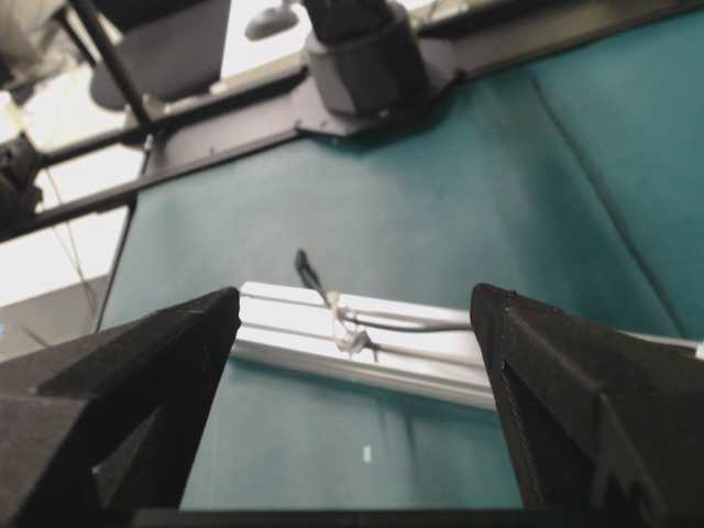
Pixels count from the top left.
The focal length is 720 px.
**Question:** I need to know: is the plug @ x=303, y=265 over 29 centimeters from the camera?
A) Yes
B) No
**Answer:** A) Yes

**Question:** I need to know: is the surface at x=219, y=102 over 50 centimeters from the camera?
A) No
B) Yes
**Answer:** B) Yes

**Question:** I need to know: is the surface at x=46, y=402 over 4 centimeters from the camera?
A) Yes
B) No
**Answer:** A) Yes

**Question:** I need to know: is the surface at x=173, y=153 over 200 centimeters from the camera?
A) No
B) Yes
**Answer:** A) No

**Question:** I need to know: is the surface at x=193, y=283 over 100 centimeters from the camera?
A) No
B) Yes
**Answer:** A) No

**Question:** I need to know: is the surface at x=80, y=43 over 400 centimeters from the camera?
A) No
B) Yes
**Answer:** A) No

